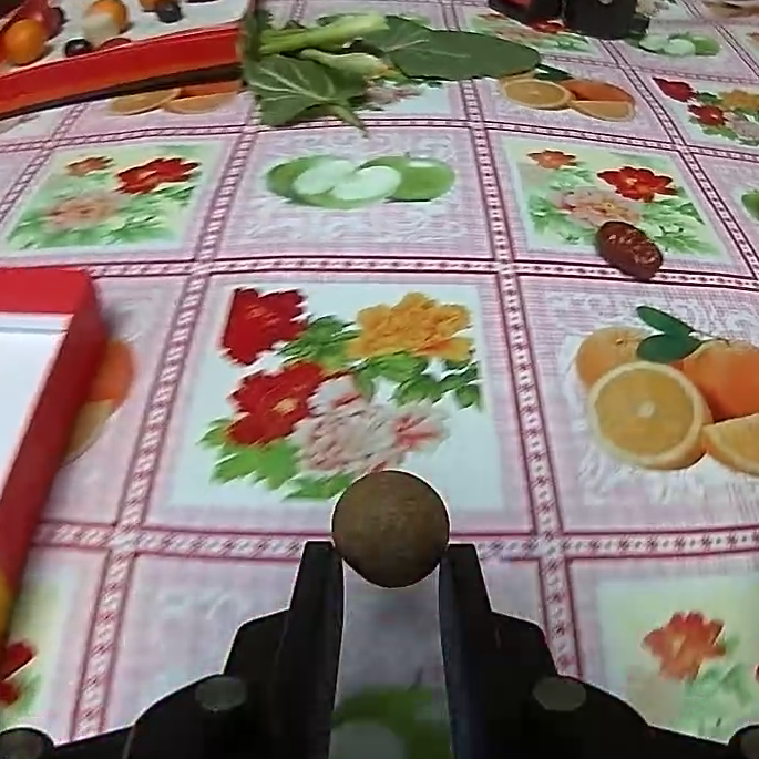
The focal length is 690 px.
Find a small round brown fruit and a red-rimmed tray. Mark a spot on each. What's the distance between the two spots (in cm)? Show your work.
Small round brown fruit: at (387, 529), depth ≈ 11.8 cm
Red-rimmed tray: at (203, 43), depth ≈ 36.6 cm
Difference in the image plane ≈ 25.8 cm
Depth difference = 36.6 − 11.8 = 24.8 cm
Distance = √(difference in the image plane² + depth difference²) = √(25.8² + 24.8²) = 35.8 cm
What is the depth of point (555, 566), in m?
0.182
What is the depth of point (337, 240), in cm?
27.7
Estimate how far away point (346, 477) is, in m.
0.201
